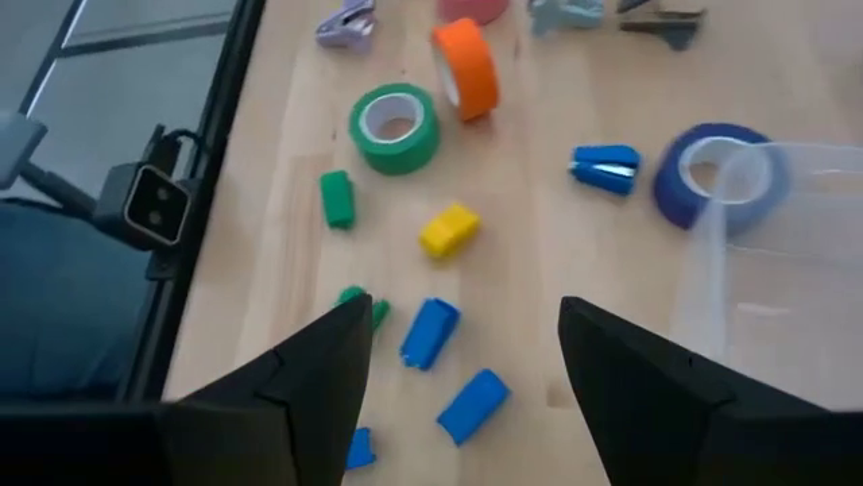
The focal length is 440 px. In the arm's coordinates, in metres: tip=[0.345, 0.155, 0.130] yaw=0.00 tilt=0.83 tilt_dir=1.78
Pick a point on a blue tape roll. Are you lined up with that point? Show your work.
Blue tape roll: pixel (681, 203)
Going straight down, the gripper lands at: (505, 385)
Gap right in the image ~ 0.104 m
Gap up in the image ~ 0.095 m
Image right, in the arm's axes = (cos(yaw), sin(yaw)) = (cos(0.00), sin(0.00)) = (1.000, 0.000)
Image up, in the arm's axes = (-sin(yaw), cos(yaw)) = (0.000, 1.000)
Move = gap right * image right + gap up * image up = 0.104 * (1.000, 0.000) + 0.095 * (0.000, 1.000) = (0.104, 0.095) m
Target = tip + move = (0.345, 0.155) + (0.104, 0.095) = (0.449, 0.250) m
Distance to move = sqrt(0.104**2 + 0.095**2) = 0.141 m
Lined up (within 0.02 m)? 0.141 >= 0.02, so no
